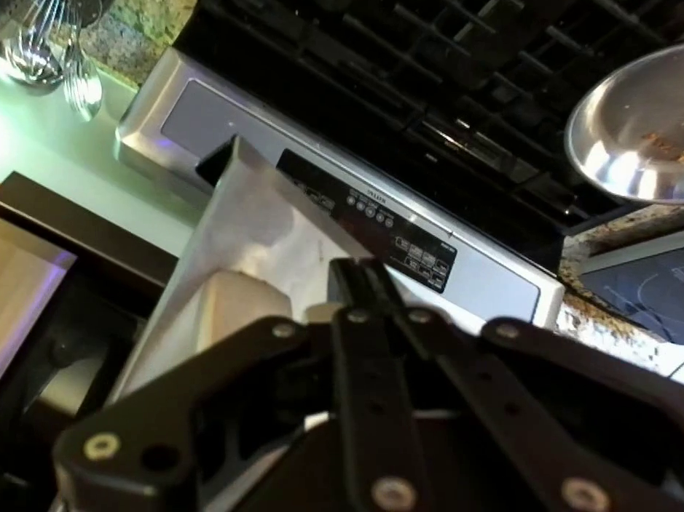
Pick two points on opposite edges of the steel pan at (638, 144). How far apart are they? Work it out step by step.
True size ≈ 19.1 cm
Edges: (645, 56), (645, 201)
Size in pixels = 201 - 56 = 145 px
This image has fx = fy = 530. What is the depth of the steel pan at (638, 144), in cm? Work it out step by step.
Distance = focal length * true size / size in pixels = 530 * 19.1 / 145 = 69.8 cm
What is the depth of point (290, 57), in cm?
86.2
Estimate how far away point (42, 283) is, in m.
0.37
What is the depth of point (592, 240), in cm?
100.8
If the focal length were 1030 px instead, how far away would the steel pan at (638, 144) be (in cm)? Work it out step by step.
Distance = focal length * true size / size in pixels = 1030 * 19.1 / 145 = 135.7 cm
